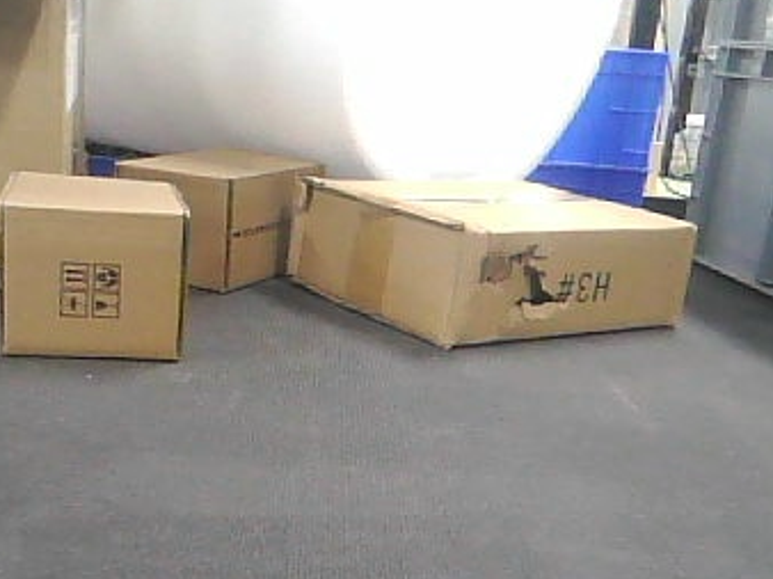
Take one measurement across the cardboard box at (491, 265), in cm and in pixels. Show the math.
True size ≈ 32.6 cm
Edge pixels: (291, 261), (689, 269)
Apparent size = √((689 − 291)² + (269 − 261)²) = 398 px
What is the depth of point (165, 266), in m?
0.713
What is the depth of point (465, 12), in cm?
106.5
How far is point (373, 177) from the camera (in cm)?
104.8
